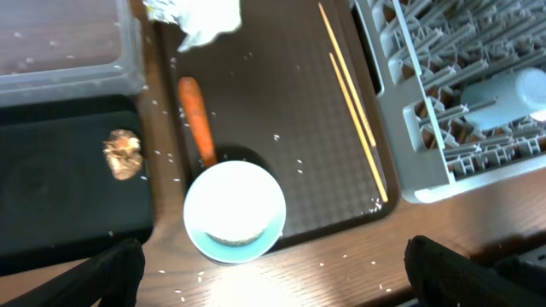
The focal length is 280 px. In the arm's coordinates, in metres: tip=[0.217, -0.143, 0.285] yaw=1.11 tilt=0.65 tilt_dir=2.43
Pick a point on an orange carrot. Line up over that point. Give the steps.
Orange carrot: at (190, 96)
Going straight down, the gripper lands at: (235, 214)
Gap right in the picture ≈ -0.063 m
Gap up in the picture ≈ 0.152 m
Picture right, in the arm's axes = (cos(yaw), sin(yaw)) = (cos(1.11), sin(1.11)) = (0.445, 0.896)
Picture up, in the arm's axes = (-sin(yaw), cos(yaw)) = (-0.896, 0.445)
Move = gap right × picture right + gap up × picture up = -0.063 × (0.445, 0.896) + 0.152 × (-0.896, 0.445) = (-0.164, 0.011) m
Goal = tip + move = (0.217, -0.143) + (-0.164, 0.011) = (0.053, -0.132) m
Length of the move = √((-0.164)² + 0.011²) = 0.164 m
Already lined up (within 0.02 m)? 0.164 ≥ 0.02, so no
